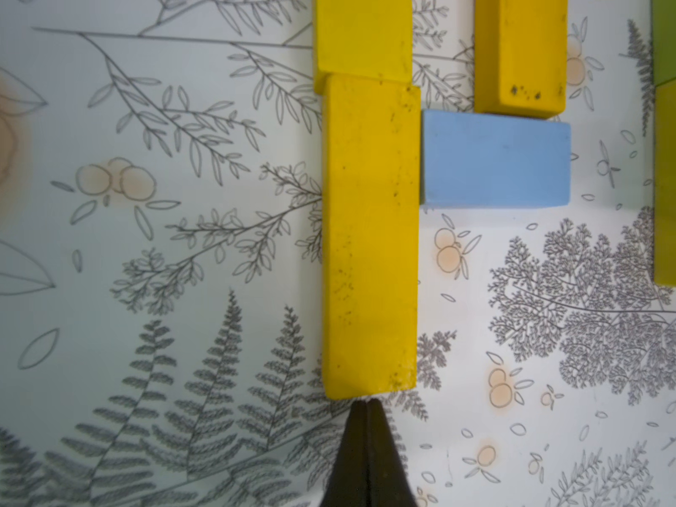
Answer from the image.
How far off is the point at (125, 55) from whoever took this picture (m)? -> about 0.086 m
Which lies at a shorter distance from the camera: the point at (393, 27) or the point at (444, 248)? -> the point at (393, 27)
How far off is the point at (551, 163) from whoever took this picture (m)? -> about 0.097 m
